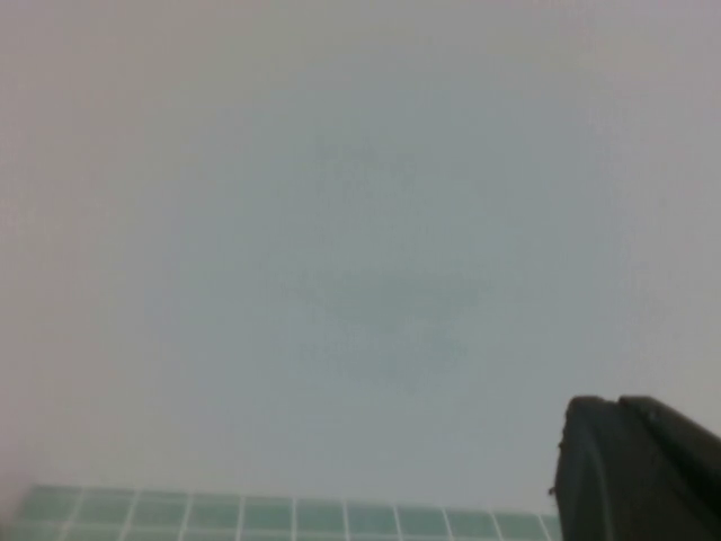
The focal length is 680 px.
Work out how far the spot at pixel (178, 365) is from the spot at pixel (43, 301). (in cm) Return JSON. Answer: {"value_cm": 12.1}
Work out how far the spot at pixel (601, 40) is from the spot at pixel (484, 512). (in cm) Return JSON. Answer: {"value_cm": 43.3}
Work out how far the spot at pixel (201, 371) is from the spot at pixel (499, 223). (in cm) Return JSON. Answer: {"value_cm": 28.3}
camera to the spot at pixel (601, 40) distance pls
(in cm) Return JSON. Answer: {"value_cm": 50.9}
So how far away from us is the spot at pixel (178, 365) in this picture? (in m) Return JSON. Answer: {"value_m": 0.590}
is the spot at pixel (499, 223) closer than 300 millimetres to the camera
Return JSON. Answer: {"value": false}
